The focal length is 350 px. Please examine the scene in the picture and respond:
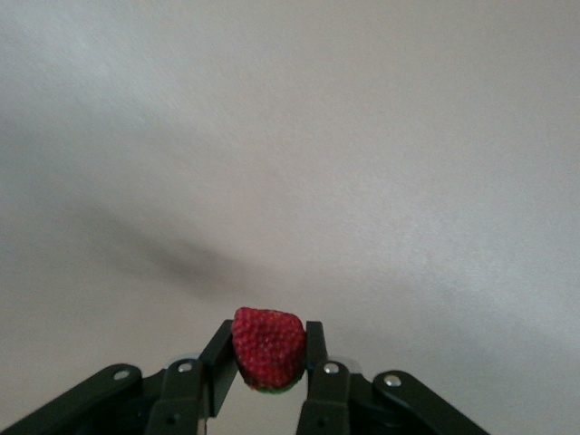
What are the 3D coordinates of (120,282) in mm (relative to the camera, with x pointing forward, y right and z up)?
(218, -108, -38)

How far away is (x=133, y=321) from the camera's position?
0.221 m

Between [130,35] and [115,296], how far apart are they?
15.8 centimetres

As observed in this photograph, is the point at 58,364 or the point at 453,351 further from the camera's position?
the point at 453,351

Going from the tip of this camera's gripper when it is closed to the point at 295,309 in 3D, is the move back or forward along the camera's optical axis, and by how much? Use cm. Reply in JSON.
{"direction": "forward", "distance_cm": 6.5}

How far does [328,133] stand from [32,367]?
237 millimetres

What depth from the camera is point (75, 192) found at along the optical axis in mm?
211

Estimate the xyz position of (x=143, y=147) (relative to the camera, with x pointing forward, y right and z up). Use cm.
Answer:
(21.2, -9.0, 4.5)

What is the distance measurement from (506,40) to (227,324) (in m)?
0.243

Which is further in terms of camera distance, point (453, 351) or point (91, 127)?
point (453, 351)

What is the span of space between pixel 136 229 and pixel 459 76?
0.226 m

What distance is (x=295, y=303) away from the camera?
0.229 m

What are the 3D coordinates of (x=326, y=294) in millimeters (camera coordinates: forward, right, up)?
(231, 22, -48)

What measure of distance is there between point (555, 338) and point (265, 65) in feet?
0.898

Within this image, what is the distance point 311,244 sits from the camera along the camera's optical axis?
227mm

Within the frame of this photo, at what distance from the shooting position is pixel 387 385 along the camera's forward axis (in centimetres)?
10.7

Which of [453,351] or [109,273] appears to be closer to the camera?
[109,273]

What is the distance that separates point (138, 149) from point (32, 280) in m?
0.104

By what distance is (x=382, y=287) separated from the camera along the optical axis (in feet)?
0.767

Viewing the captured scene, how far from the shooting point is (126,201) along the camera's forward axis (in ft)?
0.702

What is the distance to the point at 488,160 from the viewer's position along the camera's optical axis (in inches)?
9.12

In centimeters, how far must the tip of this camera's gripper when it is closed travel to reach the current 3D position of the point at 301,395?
9.2

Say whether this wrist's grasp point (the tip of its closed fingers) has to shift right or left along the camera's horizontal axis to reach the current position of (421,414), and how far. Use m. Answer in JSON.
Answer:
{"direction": "right", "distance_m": 0.045}

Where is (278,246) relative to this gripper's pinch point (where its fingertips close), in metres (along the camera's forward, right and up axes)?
(0.061, 0.001, 0.046)

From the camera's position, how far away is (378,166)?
0.226 meters
